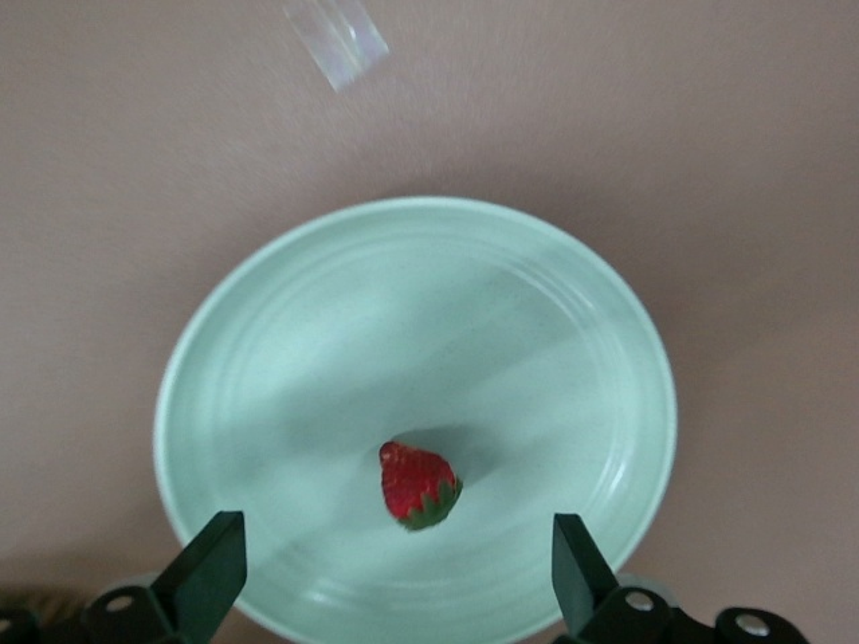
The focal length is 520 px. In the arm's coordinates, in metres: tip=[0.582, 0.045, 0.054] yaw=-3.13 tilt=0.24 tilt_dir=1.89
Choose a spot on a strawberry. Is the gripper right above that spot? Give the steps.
Strawberry: at (419, 487)
Going straight down, the gripper lands at: (399, 440)
Gap right in the image ≈ 0.007 m
Gap up in the image ≈ -0.010 m
Image right, in the arm's axes = (cos(yaw), sin(yaw)) = (cos(-3.13), sin(-3.13)) = (-1.000, -0.012)
Image up, in the arm's axes = (-sin(yaw), cos(yaw)) = (0.012, -1.000)
Move = gap right · image right + gap up · image up = 0.007 · (-1.000, -0.012) + (-0.010) · (0.012, -1.000) = (-0.007, 0.010) m
Goal = tip + move = (0.582, 0.045) + (-0.007, 0.010) = (0.575, 0.055) m
Length of the move = √((-0.007)² + 0.010²) = 0.012 m
Lined up (within 0.02 m)? 0.012 < 0.02, so yes
